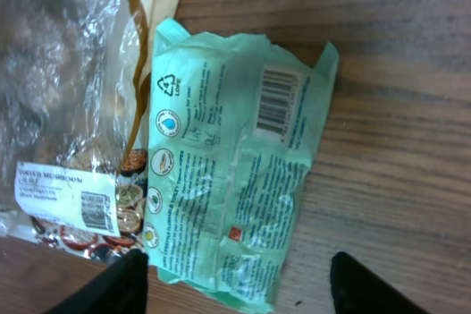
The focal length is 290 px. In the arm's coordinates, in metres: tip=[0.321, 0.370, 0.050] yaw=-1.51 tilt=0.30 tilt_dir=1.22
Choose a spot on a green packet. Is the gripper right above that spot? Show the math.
Green packet: at (240, 102)
Going straight down, the gripper lands at: (265, 221)
Gap right in the picture ≈ -0.013 m
Gap up in the picture ≈ 0.048 m
Picture right, in the arm's axes = (cos(yaw), sin(yaw)) = (cos(-1.51), sin(-1.51)) = (0.061, -0.998)
Picture up, in the arm's axes = (-sin(yaw), cos(yaw)) = (0.998, 0.061)
Move = gap right · picture right + gap up · picture up = -0.013 · (0.061, -0.998) + 0.048 · (0.998, 0.061) = (0.047, 0.016) m
Goal = tip + move = (0.321, 0.370) + (0.047, 0.016) = (0.368, 0.386) m
Length of the move = √(0.047² + 0.016²) = 0.050 m
Lined up (within 0.02 m)? 0.050 ≥ 0.02, so no
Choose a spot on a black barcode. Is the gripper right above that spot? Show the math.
Black barcode: at (95, 202)
Going straight down, the gripper lands at: (265, 221)
Gap right in the picture ≈ -0.088 m
Gap up in the picture ≈ -0.004 m
Picture right, in the arm's axes = (cos(yaw), sin(yaw)) = (cos(-1.51), sin(-1.51)) = (0.061, -0.998)
Picture up, in the arm's axes = (-sin(yaw), cos(yaw)) = (0.998, 0.061)
Move = gap right · picture right + gap up · picture up = -0.088 · (0.061, -0.998) + (-0.004) · (0.998, 0.061) = (-0.009, 0.088) m
Goal = tip + move = (0.321, 0.370) + (-0.009, 0.088) = (0.312, 0.458) m
Length of the move = √((-0.009)² + 0.088²) = 0.088 m
Lined up (within 0.02 m)? 0.088 ≥ 0.02, so no
